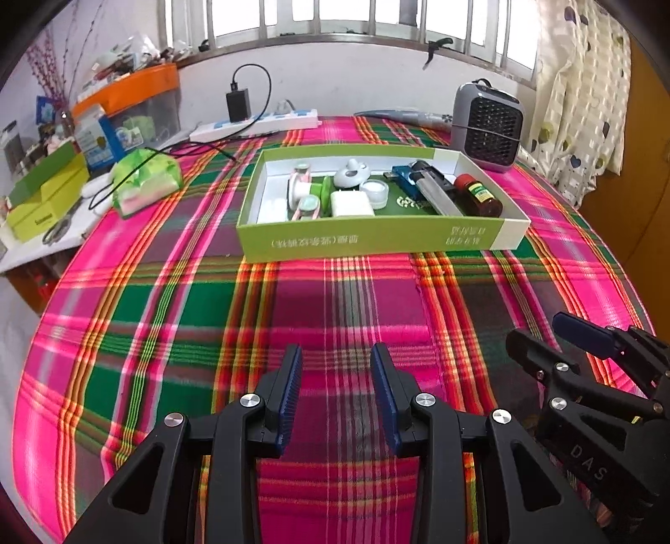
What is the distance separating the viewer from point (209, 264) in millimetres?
184

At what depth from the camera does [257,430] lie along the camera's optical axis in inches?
2.70

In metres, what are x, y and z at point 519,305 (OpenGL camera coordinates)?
(0.141, -0.016, -0.160)

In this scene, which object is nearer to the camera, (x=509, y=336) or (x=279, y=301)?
(x=509, y=336)

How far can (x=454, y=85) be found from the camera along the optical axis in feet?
1.645

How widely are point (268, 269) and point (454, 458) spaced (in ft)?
0.528

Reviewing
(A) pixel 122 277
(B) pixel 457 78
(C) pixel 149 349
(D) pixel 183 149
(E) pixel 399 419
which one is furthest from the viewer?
(B) pixel 457 78

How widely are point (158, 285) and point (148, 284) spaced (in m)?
0.012

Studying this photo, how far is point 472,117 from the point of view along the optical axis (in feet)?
0.859

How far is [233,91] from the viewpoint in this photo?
0.357 meters

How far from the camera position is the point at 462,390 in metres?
0.123

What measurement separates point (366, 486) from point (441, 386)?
6.7 centimetres

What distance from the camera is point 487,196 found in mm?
200

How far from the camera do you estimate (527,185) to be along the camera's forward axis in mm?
307

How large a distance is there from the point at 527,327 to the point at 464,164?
20.9cm

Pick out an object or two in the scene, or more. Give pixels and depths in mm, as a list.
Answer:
- plaid tablecloth (335, 301): 163 mm

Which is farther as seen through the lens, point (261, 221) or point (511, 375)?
point (261, 221)

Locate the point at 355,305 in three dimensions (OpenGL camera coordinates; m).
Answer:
(0.013, -0.013, -0.161)
